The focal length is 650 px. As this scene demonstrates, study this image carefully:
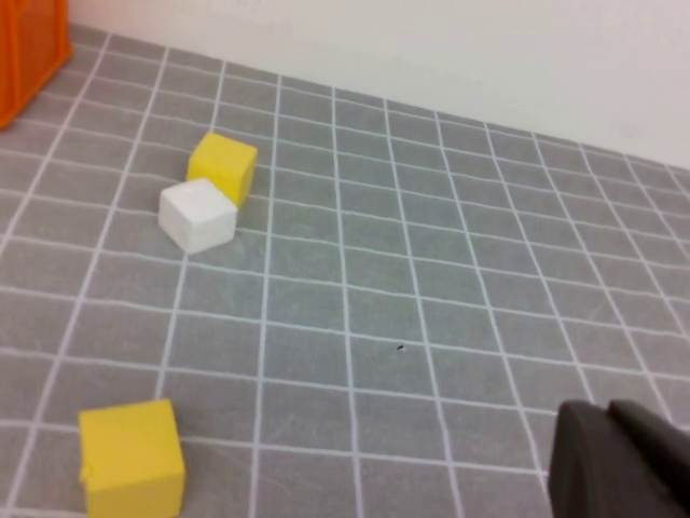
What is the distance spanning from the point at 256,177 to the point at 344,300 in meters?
0.127

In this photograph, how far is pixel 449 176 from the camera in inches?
21.17

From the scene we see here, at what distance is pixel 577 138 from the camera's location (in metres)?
0.641

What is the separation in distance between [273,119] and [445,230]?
0.555 ft

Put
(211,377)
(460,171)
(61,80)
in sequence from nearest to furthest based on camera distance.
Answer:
(211,377) → (61,80) → (460,171)

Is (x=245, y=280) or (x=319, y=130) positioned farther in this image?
(x=319, y=130)

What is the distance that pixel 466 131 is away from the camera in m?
0.603

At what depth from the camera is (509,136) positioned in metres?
0.619

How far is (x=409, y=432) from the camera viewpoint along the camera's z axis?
0.339 m

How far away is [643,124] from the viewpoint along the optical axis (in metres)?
0.633

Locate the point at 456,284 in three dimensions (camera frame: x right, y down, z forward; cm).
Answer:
(7.6, 0.7, 43.8)

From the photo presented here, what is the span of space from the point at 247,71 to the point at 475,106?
21.3cm

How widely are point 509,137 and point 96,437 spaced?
0.480 metres

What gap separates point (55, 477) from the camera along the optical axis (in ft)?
0.903

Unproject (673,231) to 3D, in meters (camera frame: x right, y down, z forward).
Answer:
(0.284, -0.036, 0.567)

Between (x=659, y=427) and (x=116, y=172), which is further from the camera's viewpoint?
(x=116, y=172)

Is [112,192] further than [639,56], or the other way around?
[639,56]

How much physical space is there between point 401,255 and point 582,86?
0.290 meters

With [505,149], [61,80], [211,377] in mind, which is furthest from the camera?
[505,149]

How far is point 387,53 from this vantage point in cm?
58.0

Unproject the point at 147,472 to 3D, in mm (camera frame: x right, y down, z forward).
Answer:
(-75, 76, 252)

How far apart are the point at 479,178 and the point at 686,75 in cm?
22.9

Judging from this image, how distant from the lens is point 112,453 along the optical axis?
0.253 meters
